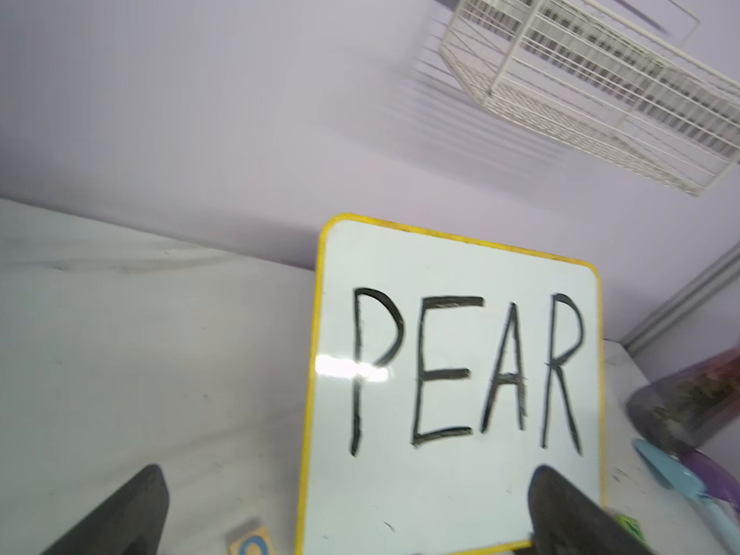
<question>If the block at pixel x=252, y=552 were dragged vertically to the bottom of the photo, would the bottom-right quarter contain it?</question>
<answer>No</answer>
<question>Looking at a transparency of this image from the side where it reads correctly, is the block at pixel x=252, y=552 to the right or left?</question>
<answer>Left</answer>
